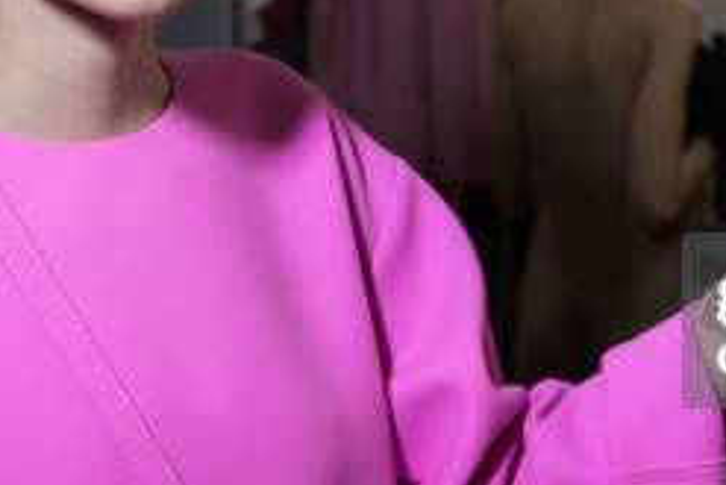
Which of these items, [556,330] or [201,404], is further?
[556,330]

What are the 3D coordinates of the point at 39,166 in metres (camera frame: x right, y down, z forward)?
(-0.18, -0.04, 0.91)

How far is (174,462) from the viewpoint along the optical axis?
883 millimetres

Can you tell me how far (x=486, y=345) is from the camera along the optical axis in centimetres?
99

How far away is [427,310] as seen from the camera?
1.00 m

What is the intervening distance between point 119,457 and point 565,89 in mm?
1619

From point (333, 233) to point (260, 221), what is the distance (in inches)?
1.8

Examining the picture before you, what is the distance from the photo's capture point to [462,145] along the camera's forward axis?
2.49 metres

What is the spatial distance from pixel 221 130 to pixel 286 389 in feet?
0.57

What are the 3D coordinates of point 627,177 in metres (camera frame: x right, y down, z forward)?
(0.39, -0.10, 2.29)

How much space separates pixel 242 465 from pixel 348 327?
0.11m

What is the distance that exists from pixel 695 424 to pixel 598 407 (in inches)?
2.7

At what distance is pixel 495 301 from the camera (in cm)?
270

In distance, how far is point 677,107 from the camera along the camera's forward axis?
2.24 meters

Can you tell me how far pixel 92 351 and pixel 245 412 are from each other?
93mm

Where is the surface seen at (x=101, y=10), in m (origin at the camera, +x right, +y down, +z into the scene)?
(-0.14, -0.12, 0.84)

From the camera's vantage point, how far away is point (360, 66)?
2.45m

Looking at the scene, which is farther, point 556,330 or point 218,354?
point 556,330

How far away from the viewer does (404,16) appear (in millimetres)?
2445

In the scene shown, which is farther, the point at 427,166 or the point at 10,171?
the point at 427,166

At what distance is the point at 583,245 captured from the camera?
7.85ft
